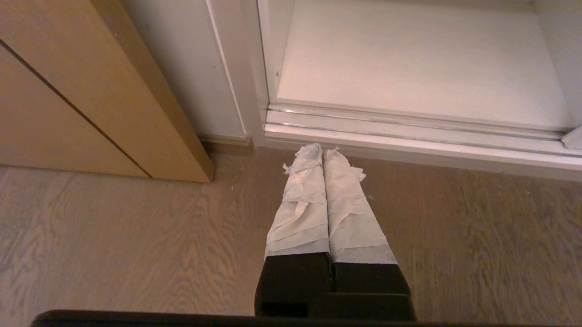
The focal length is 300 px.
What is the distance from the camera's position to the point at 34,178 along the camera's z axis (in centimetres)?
76.9

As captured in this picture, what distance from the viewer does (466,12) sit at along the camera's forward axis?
91.9 cm

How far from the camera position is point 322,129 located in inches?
29.59

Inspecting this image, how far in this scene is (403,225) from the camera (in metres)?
0.715

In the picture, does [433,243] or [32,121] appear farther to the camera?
[433,243]

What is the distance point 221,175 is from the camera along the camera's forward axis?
2.536 ft

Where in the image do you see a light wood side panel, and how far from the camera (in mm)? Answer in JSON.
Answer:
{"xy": [67, 90], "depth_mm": 443}

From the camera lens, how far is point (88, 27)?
1.084ft

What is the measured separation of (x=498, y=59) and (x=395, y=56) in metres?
0.291

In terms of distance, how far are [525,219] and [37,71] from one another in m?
1.015

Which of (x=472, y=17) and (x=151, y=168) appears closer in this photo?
(x=151, y=168)

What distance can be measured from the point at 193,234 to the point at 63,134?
33.9 cm

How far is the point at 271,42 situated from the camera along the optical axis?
0.637 metres

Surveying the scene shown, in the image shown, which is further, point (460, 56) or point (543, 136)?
point (460, 56)

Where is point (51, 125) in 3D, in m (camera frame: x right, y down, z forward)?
(-0.447, -0.078, 0.544)

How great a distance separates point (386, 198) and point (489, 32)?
0.616m

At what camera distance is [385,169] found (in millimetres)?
777

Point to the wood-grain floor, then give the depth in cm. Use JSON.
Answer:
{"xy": [114, 236], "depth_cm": 70.5}

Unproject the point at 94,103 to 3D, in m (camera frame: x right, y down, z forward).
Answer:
(-0.313, -0.101, 0.466)
